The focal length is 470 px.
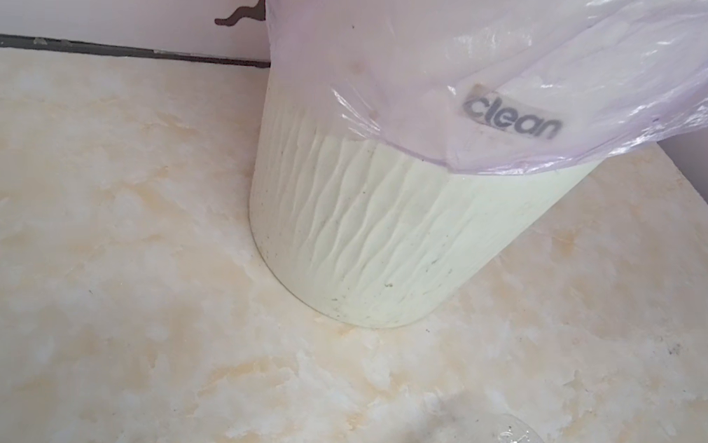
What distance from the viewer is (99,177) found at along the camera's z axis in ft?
1.33

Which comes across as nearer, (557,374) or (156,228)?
(156,228)

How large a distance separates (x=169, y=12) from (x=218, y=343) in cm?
37.7

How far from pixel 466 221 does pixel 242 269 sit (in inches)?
7.87

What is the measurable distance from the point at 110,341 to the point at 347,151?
0.22 metres

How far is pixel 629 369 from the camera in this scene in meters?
0.50

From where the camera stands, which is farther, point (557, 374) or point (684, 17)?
point (557, 374)

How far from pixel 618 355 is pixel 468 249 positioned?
11.29 inches

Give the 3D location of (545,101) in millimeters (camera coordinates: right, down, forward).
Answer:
(84, -49, 228)

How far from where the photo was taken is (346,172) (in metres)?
0.29

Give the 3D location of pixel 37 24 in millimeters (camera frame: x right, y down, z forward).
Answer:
(-344, -199, 488)

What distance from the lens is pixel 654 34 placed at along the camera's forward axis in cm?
20.7

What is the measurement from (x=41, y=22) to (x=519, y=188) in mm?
512

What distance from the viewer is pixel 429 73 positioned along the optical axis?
21.9 centimetres

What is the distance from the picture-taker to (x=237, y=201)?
447mm

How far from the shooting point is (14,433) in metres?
0.27

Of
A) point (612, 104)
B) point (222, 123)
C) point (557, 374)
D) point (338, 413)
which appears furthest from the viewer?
point (222, 123)

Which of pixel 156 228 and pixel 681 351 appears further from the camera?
pixel 681 351

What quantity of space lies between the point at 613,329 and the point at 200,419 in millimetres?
434

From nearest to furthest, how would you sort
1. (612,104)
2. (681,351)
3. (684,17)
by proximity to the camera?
(684,17), (612,104), (681,351)

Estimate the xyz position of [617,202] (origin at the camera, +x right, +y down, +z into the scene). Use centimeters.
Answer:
(34.4, -2.0, 67.8)

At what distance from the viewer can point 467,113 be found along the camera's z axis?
9.23 inches

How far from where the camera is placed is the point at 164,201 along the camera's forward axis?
415 millimetres
